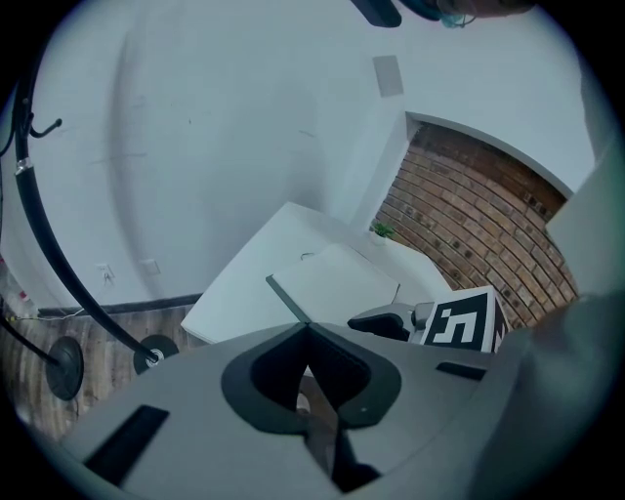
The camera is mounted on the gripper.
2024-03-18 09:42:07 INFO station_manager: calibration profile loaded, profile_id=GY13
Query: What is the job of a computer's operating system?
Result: It manages the computer's hardware and lets other programs run on it.
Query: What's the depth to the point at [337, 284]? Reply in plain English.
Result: The camera sees the point at [337, 284] at a depth of 311 millimetres.
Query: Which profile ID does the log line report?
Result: GY13
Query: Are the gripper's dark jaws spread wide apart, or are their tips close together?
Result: Tips close together
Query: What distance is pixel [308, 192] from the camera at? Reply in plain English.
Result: The z-distance from the camera to pixel [308, 192] is 761 millimetres.
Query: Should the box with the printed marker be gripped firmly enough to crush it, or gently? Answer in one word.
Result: Gently
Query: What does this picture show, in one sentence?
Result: A fisheye view from a gripper shows a room with white walls, a brick section, a white surface, a block with a black-and-white marker, and black stands on a wood-look floor.
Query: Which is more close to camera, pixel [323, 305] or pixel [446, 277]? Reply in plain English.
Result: Between pixel [323, 305] and pixel [446, 277], the one more in the foreground is pixel [323, 305].
